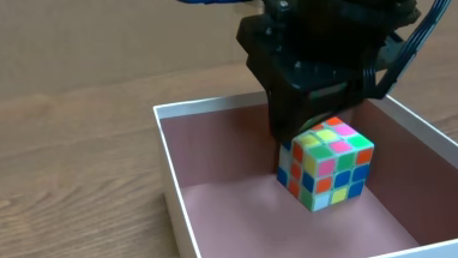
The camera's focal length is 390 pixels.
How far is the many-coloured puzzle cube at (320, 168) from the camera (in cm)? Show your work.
True size ≈ 8.3 cm
Edges: (286, 188), (371, 141)
Apparent size = sqrt((371 - 286)^2 + (188 - 141)^2) = 97 px
Depth = focal length * true size / apparent size = 390 * 8.3 / 97 = 33.4 cm
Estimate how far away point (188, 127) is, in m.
0.332
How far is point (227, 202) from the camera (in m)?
0.356
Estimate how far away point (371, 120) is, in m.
0.339
